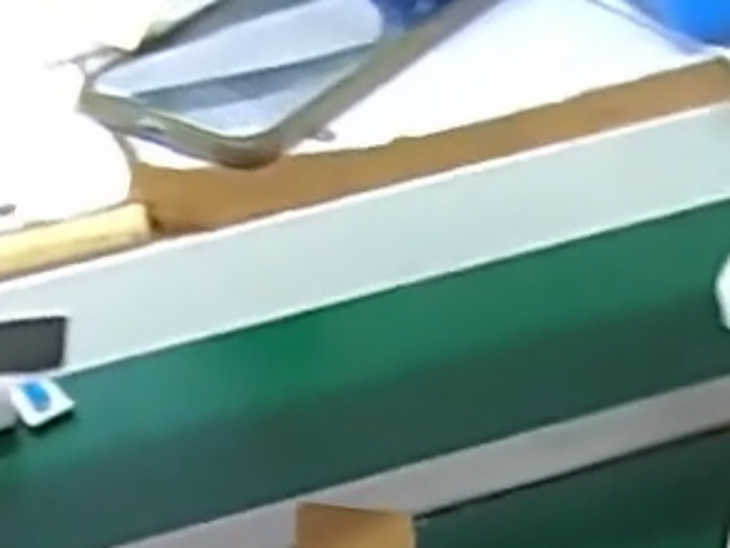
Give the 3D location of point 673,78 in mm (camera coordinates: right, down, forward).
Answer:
(96, -61, 469)

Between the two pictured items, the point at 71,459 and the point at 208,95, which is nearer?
the point at 208,95

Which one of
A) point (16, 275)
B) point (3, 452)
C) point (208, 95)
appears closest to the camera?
point (16, 275)

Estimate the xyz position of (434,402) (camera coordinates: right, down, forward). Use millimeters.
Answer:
(56, 106, 1185)

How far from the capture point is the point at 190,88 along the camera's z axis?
0.472m

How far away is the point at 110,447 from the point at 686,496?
17.53 inches

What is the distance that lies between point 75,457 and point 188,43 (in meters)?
0.711

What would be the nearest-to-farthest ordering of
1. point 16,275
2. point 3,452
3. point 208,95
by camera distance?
point 16,275 → point 208,95 → point 3,452

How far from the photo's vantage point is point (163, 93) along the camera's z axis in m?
0.469

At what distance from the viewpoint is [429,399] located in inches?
46.60

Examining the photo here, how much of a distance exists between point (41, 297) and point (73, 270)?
0.042 ft

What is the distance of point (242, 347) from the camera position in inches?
45.64

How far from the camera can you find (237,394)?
1.162 meters

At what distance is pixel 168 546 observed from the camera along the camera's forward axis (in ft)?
3.306

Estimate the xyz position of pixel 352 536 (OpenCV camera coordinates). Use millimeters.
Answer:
(-7, 136, 740)

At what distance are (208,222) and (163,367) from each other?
2.416 feet

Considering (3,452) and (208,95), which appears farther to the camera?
(3,452)

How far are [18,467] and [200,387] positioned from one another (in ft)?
0.525

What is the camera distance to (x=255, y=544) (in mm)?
990

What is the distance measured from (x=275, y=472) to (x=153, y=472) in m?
0.102

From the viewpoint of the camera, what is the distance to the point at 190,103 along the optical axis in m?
0.470

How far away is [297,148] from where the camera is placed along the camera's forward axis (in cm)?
43.4
